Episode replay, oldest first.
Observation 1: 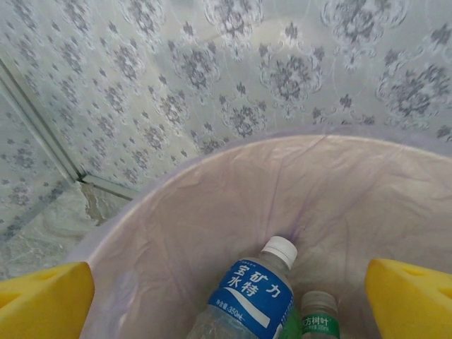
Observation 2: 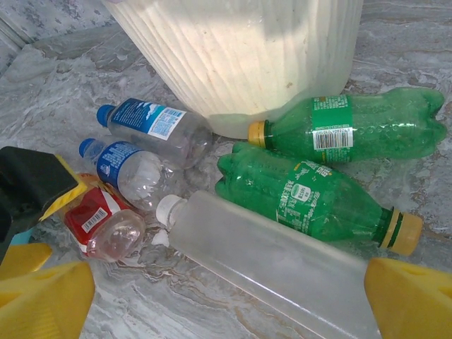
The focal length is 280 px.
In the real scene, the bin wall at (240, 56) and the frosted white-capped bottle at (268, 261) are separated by 15.2 cm, point to point.
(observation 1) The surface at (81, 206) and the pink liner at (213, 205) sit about 49.5 cm from each other.
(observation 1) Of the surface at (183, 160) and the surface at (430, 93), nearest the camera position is the surface at (430, 93).
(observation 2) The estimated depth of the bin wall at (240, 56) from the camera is 20.7 cm.
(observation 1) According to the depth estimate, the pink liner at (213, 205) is 21.4 cm from the camera.
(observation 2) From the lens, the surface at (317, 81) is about 25.3 cm away.
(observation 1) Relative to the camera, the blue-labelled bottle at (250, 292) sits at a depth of 21.8 cm.
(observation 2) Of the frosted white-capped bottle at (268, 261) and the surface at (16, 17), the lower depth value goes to the frosted white-capped bottle at (268, 261).
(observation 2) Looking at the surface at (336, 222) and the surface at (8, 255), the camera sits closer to the surface at (336, 222).
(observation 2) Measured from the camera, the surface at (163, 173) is 28.1 cm away.
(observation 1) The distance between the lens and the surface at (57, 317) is 7.6 cm.
